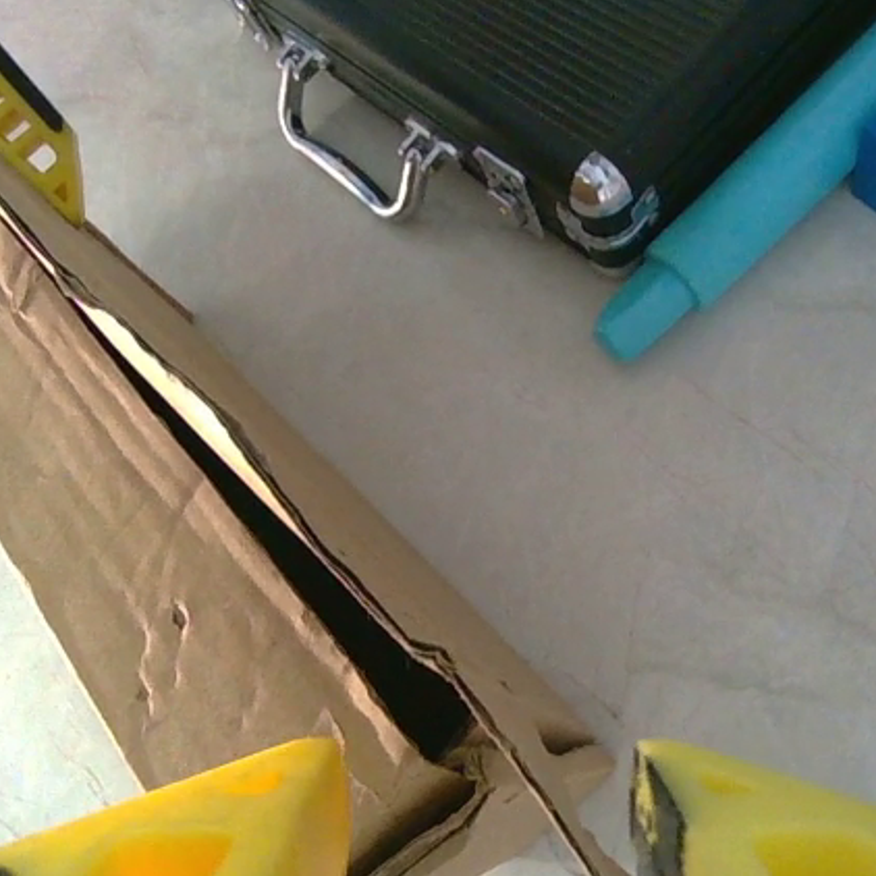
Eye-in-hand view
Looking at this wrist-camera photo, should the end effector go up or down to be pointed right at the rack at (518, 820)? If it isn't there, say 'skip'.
skip

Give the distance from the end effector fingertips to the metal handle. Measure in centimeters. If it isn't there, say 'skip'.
36.6 centimetres

